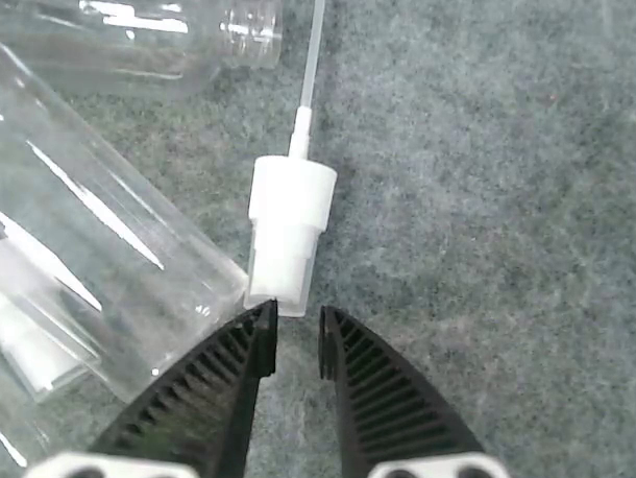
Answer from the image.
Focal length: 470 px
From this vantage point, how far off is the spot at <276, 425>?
Estimated at 13.7 cm.

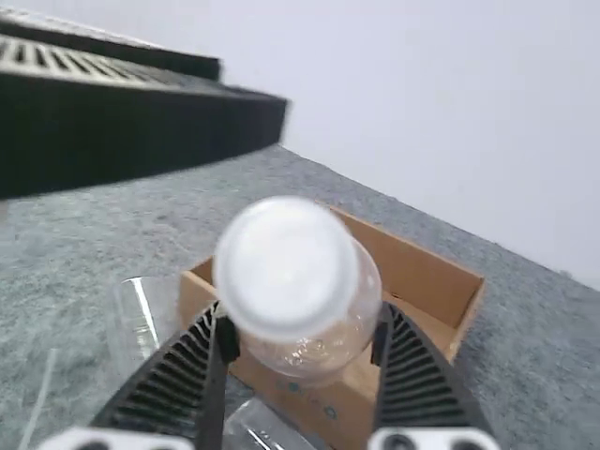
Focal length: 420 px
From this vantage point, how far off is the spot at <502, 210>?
Estimated at 53.3 cm.

